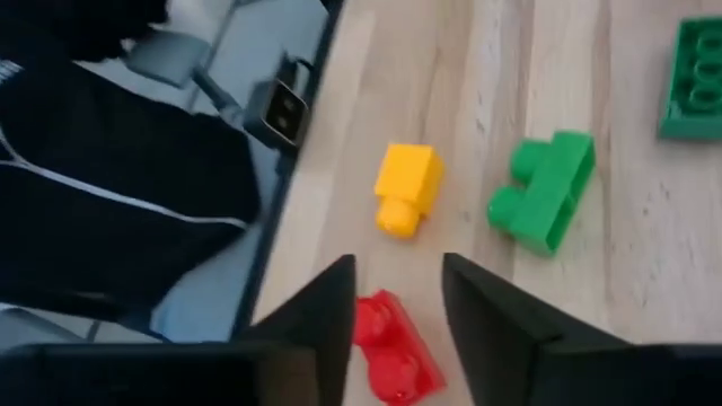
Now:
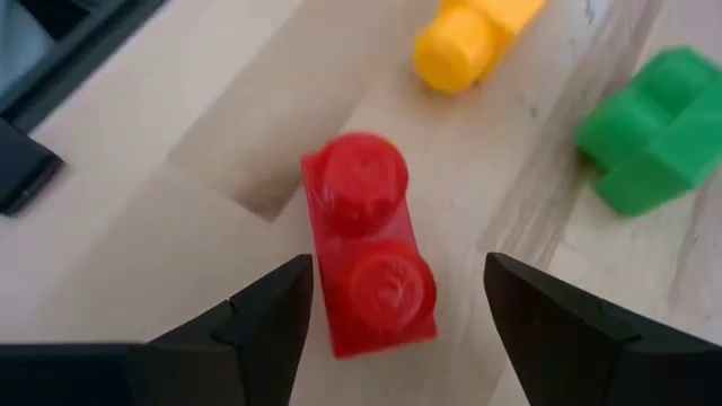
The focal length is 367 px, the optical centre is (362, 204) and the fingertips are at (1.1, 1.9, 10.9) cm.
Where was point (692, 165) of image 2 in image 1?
[539, 227]
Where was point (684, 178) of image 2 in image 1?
[538, 237]
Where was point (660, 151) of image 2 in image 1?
[518, 226]
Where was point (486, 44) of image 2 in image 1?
[408, 209]
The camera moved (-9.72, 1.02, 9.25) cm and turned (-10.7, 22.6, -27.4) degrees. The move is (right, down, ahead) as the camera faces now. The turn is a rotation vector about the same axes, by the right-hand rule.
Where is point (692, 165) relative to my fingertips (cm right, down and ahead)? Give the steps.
Match in image 1: (539, 227)
Lens distortion: small
Corrected for the turn = (539, 227) rotated by (10.7, -22.6, 27.4) degrees = (375, 200)
Disparity in x = 375 - 692 = -317 px
Pixels from centre = 375 - 362 = 13 px
Depth = (focal length * move right - pixels from centre * move ahead) / disparity = (367 * (-9.72) - 13 * 9.25) / (-317) = (-3567.24 - 120.25) / (-317) = -3687.49 / (-317) = 11.6 cm
Right of the camera ~ 10.6 cm
Down from the camera ~ -1.3 cm
Offset = (right, down, depth) - fingertips = (10.6, -1.3, 11.6) - (1.1, 1.9, 10.9) = (9.5, -3.2, 0.7) cm
Would closing now pinch that exact spot? no
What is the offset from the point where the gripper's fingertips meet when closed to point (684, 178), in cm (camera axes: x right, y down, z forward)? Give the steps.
Match in image 1: (538, 237)
Lens distortion: small
Corrected for the turn = (538, 237) rotated by (10.7, -22.6, 27.4) degrees = (370, 207)
Disparity in x = 370 - 684 = -314 px
Pixels from centre = 370 - 362 = 8 px
Depth = (focal length * move right - pixels from centre * move ahead) / disparity = (367 * (-9.72) - 8 * 9.25) / (-314) = (-3567.24 - 74) / (-314) = -3641.24 / (-314) = 11.6 cm
Right of the camera = (x - centre x) * depth / focal length = (684 - 362) * 11.6 / 367 = 10.2 cm
Down from the camera = (y - centre y) * depth / focal length = (178 - 204) * 11.6 / 367 = -0.8 cm
Offset = (right, down, depth) - fingertips = (10.2, -0.8, 11.6) - (1.1, 1.9, 10.9) = (9.1, -2.7, 0.7) cm
Would closing now pinch that exact spot? no
